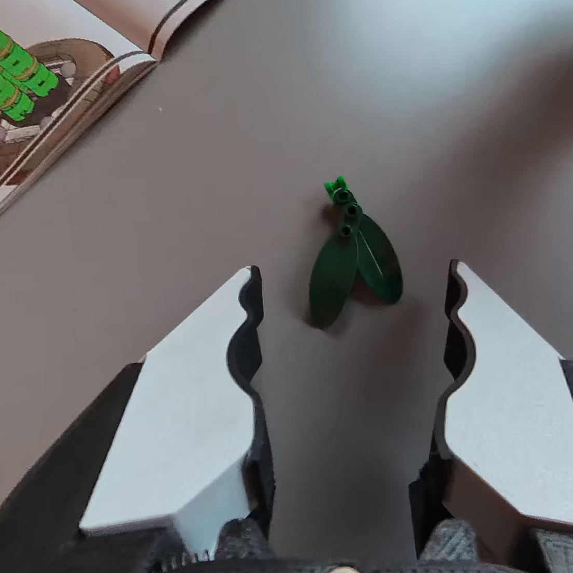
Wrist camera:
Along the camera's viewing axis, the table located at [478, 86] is 17.4 cm out.
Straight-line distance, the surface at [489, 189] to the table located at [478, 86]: 4.9 cm.
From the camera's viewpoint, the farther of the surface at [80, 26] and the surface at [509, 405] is the surface at [80, 26].
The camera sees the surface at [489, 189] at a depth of 16.1 cm.
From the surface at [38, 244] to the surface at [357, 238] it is 12.6 cm.
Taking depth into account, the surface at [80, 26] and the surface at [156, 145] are 6.3 cm apart.
